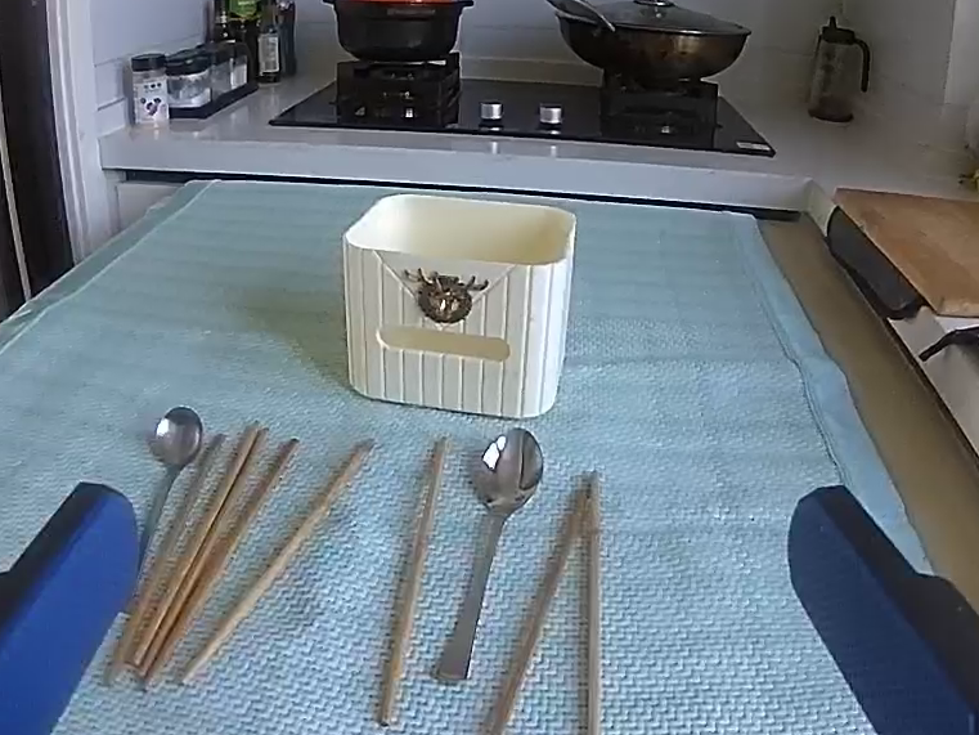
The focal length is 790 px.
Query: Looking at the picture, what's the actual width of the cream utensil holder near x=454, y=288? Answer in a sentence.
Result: The width across the cream utensil holder near x=454, y=288 works out to 0.160 m.
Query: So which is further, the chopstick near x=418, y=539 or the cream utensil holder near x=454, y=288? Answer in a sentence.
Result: Of the pair the chopstick near x=418, y=539 and the cream utensil holder near x=454, y=288, the one farther out is the cream utensil holder.
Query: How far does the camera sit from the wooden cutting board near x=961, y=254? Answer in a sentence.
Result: Measured from the camera, the wooden cutting board near x=961, y=254 is 0.679 m away.
